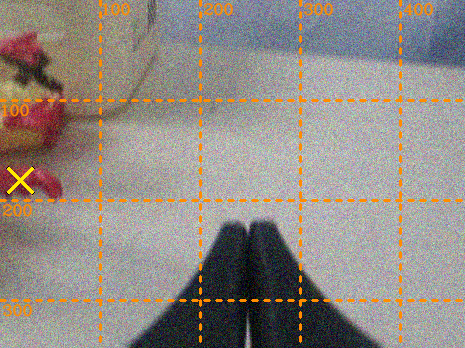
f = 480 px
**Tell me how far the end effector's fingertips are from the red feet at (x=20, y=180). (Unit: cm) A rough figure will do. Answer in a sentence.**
The fingertips are 22 centimeters from the red feet at (x=20, y=180).

